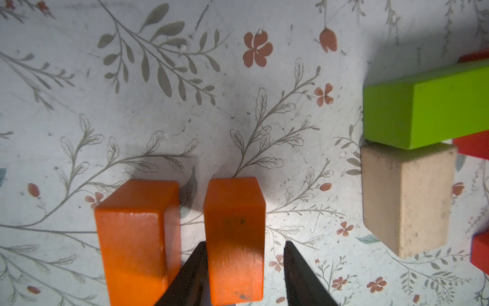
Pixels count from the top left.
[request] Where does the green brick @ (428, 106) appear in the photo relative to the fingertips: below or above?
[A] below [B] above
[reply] [B] above
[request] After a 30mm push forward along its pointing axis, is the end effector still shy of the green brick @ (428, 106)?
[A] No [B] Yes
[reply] [A] No
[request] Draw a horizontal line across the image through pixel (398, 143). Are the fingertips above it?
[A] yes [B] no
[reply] [B] no
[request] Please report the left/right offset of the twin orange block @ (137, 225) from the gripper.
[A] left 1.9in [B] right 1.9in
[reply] [A] left 1.9in
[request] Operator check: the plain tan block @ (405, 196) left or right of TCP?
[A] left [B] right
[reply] [B] right
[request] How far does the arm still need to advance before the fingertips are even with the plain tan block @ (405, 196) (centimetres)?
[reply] 0.7cm
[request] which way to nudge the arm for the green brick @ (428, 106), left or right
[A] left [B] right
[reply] [B] right
